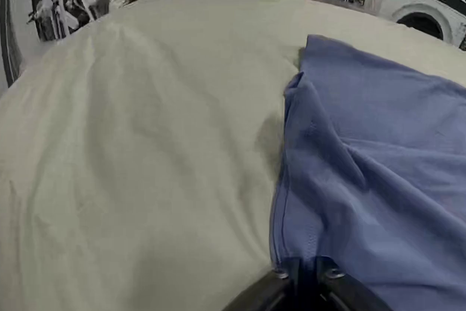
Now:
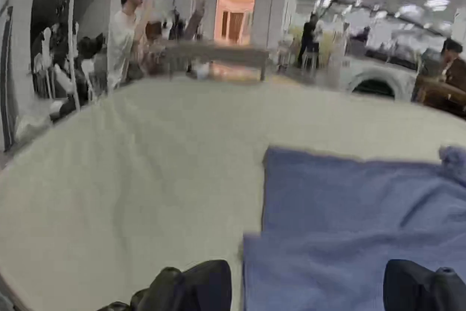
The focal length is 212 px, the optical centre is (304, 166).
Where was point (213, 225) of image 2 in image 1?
[151, 224]
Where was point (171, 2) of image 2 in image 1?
out of view
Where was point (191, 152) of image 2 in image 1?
[158, 69]
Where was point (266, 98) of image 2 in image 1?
[292, 8]
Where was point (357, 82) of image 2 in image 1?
[403, 14]
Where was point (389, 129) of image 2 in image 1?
[454, 72]
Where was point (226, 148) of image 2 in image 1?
[216, 59]
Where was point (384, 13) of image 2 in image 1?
out of view
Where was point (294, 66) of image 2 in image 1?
out of view
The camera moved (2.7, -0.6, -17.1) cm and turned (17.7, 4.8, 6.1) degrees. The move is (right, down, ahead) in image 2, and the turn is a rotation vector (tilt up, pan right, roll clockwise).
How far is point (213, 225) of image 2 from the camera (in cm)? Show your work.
In image 1: (151, 224)
Lens distortion: too large to triangulate
Depth by eye ≈ 24.4 cm
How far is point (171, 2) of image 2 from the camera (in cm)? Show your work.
In image 1: out of view, so can't triangulate
Depth by eye ≈ 366.1 cm
